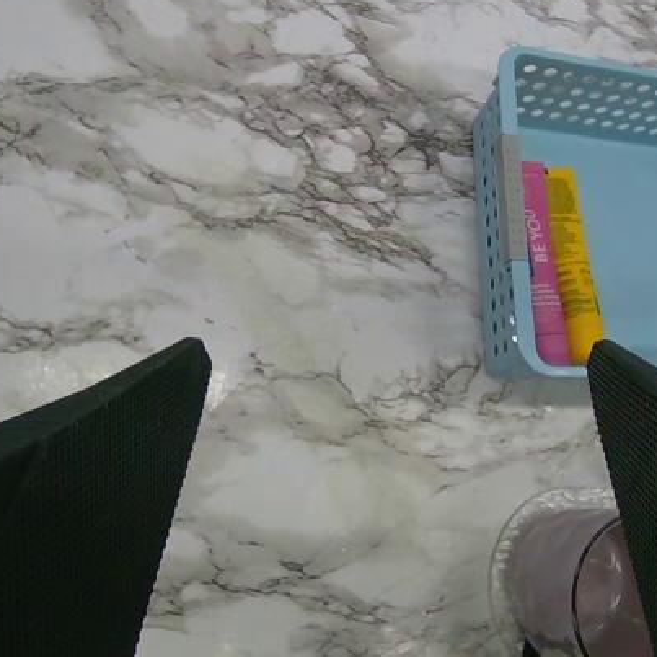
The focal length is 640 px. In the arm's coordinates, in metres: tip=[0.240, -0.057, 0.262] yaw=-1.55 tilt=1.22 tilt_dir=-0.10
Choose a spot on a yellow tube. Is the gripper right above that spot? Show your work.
Yellow tube: pixel (586, 326)
Where the gripper would land: (281, 435)
Offset right in the picture ≈ 0.192 m
Offset up in the picture ≈ 0.073 m
Picture right, in the arm's axes = (cos(yaw), sin(yaw)) = (cos(-1.55), sin(-1.55)) = (0.021, -1.000)
Picture up, in the arm's axes = (-sin(yaw), cos(yaw)) = (1.000, 0.021)
Move = offset right · picture right + offset up · picture up = 0.192 · (0.021, -1.000) + 0.073 · (1.000, 0.021) = (0.077, -0.190) m
Target = tip + move = (0.240, -0.057) + (0.077, -0.190) = (0.317, -0.247) m
Distance to move = √(0.077² + (-0.190)²) = 0.205 m
Lined up (within 0.02 m)? 0.205 ≥ 0.02, so no
